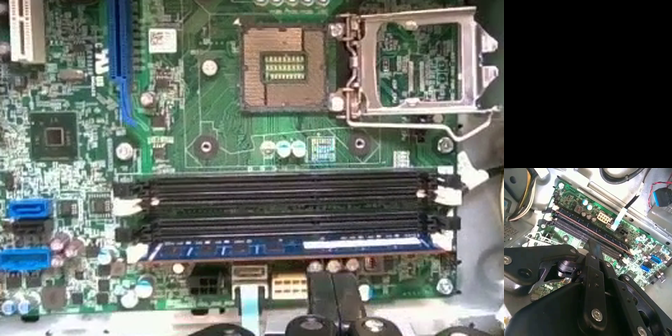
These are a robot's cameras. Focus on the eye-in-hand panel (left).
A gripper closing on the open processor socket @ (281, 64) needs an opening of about 3.9 cm.
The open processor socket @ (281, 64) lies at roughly 24.2 cm from the camera.
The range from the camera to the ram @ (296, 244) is 23.3 cm.
